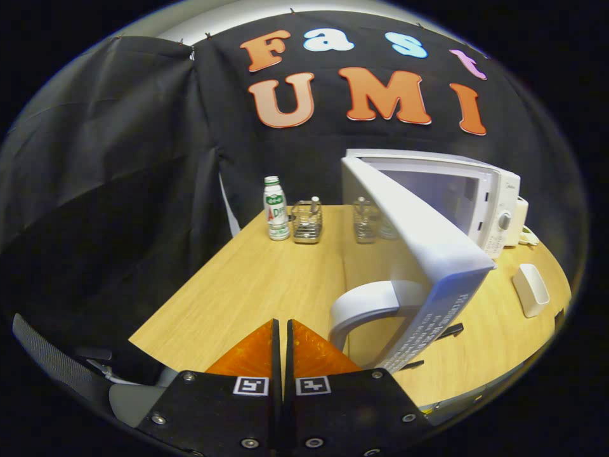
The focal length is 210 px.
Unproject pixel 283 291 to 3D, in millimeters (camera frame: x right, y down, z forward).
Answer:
(-38, 135, 370)

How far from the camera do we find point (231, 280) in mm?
398

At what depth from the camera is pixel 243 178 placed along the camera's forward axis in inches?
37.75

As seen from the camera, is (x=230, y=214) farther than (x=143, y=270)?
Yes

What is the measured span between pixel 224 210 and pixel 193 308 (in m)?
0.77

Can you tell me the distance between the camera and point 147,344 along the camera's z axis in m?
0.22

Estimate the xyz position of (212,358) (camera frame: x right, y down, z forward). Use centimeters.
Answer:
(-13.0, 22.3, 22.7)

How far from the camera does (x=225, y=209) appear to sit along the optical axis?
1.01 m

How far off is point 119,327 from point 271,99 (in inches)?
48.83

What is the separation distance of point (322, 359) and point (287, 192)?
925 millimetres

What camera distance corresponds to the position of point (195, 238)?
850 millimetres

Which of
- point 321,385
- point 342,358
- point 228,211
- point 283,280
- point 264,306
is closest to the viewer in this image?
point 321,385

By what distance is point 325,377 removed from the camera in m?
0.06

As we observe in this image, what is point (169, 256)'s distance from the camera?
2.355 feet

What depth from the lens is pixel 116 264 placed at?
483 millimetres

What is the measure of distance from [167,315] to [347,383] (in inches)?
14.92

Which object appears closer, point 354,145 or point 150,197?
point 150,197
